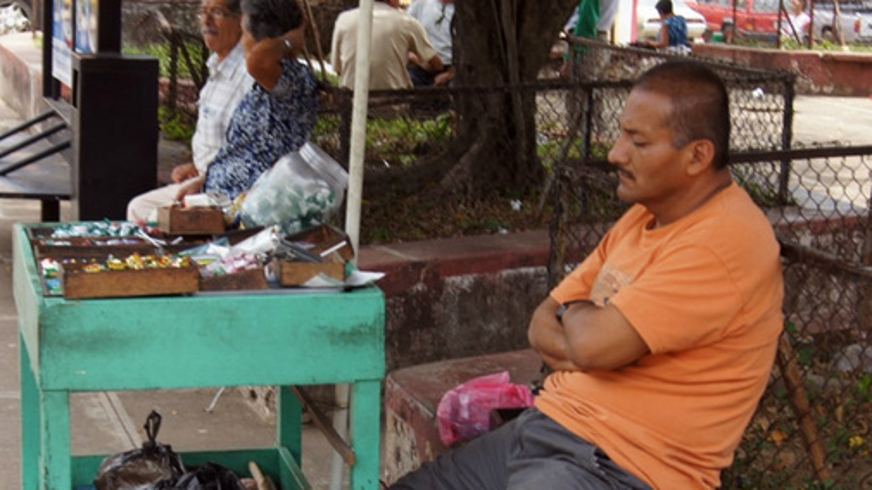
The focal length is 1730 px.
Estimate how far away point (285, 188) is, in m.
5.066
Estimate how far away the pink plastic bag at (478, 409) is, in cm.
492.6
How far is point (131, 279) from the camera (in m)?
4.156
